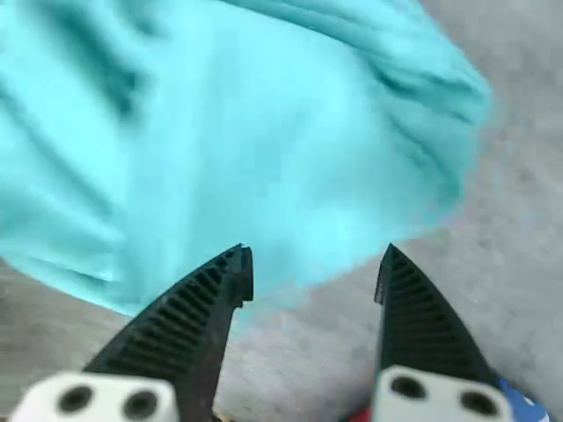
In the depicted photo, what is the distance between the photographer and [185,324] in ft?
0.31

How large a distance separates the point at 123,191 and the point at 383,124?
12.0 cm

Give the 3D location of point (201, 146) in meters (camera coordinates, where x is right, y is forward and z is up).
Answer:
(-0.032, 0.172, 0.025)

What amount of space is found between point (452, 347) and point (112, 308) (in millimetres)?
190

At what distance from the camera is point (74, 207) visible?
0.627 feet

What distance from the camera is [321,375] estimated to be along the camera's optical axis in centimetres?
25.3

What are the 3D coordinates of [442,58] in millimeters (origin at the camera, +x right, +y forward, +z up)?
(59, 144, 53)

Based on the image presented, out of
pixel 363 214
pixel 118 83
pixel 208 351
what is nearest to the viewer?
pixel 208 351

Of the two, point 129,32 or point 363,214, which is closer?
point 129,32

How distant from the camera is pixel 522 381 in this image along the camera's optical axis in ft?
0.81

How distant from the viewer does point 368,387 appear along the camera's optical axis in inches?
10.10

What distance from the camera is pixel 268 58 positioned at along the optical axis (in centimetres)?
15.1

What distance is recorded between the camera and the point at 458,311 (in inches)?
8.47

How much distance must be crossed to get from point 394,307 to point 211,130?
10.5cm

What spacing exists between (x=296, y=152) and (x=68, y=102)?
96mm

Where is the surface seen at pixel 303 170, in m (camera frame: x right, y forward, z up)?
(0.012, 0.175, 0.015)

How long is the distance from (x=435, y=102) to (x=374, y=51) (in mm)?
32

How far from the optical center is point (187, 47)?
150 mm

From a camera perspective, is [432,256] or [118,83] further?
[432,256]

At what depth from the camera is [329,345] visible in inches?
9.34

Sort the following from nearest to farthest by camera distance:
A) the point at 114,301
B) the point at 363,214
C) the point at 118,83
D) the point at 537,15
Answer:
the point at 537,15 → the point at 118,83 → the point at 363,214 → the point at 114,301

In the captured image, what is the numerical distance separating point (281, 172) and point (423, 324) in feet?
0.33

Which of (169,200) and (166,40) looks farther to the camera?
(169,200)
